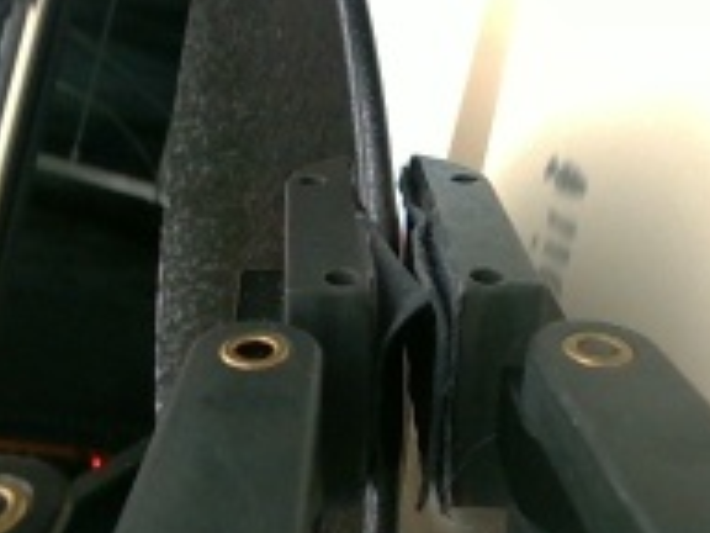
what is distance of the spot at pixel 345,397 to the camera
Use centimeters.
I'd say 8.7 cm.
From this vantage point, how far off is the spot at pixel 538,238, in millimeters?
Close to 245 mm.
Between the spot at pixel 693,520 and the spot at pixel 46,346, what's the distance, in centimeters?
I get 187.5 cm.
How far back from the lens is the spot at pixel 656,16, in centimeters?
Maybe 22.1 cm.
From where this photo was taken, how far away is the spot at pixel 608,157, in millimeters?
Approximately 225 mm.
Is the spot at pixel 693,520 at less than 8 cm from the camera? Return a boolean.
True
